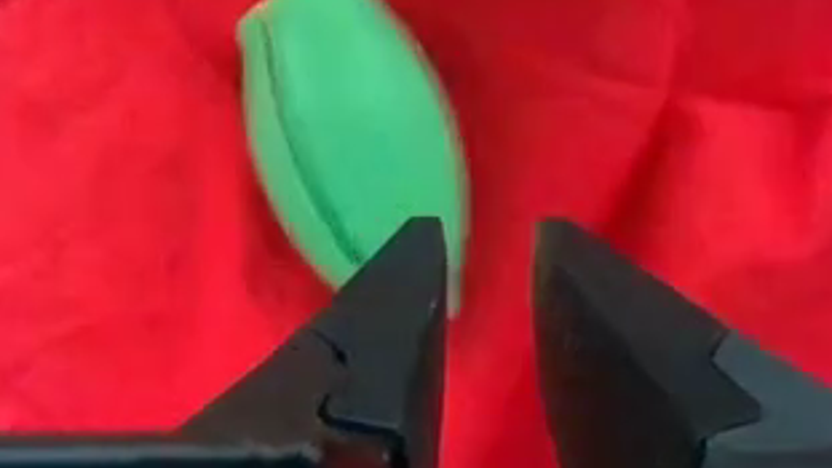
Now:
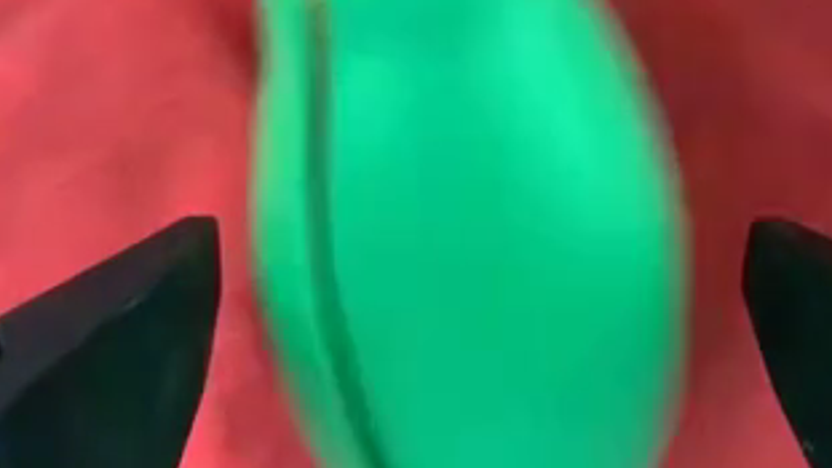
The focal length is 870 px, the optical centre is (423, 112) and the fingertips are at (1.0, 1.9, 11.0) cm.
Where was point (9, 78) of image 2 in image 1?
[107, 122]
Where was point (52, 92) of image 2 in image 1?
[133, 122]
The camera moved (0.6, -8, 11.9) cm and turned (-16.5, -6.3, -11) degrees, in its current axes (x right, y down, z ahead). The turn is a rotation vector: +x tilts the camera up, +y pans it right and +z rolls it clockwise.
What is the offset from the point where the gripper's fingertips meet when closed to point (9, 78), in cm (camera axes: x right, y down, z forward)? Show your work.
In image 1: (107, 122)
Lens distortion: small
Corrected for the turn = (107, 122) rotated by (16.5, 6.3, 11) degrees = (227, -183)
Parallax in y = -183 - 78 = -261 px
Pixels from centre = -183 - 112 = -295 px
Depth = (focal length × move down - pixels from centre × move ahead) / parallax = (870 × (-8) - (-295) × 11.9) / (-261) = (-6960 - (-3510.5)) / (-261) = -3449.5 / (-261) = 13.2 cm
Right of the camera = (x - centre x) × depth / focal length = (9 - 423) × 13.2 / 870 = -6.3 cm
Down from the camera = (y - centre y) × depth / focal length = (78 - 112) × 13.2 / 870 = -0.5 cm
Offset = (right, down, depth) - fingertips = (-6.3, -0.5, 13.2) - (1.0, 1.9, 11.0) = (-7.3, -2.4, 2.2) cm
If I closed now, would that point be between the fingertips? no
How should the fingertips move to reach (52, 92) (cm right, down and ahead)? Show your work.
In image 1: (133, 122)
Lens distortion: small
Corrected for the turn = (133, 122) rotated by (16.5, 6.3, 11) degrees = (253, -178)
Parallax in y = -178 - 92 = -270 px
Pixels from centre = -178 - 112 = -290 px
Depth = (focal length × move down - pixels from centre × move ahead) / parallax = (870 × (-8) - (-290) × 11.9) / (-270) = (-6960 - (-3451)) / (-270) = -3509 / (-270) = 13.0 cm
Right of the camera = (x - centre x) × depth / focal length = (52 - 423) × 13.0 / 870 = -5.5 cm
Down from the camera = (y - centre y) × depth / focal length = (92 - 112) × 13.0 / 870 = -0.3 cm
Offset = (right, down, depth) - fingertips = (-5.5, -0.3, 13.0) - (1.0, 1.9, 11.0) = (-6.5, -2.2, 2.0) cm
If I closed now, would that point be between the fingertips? no
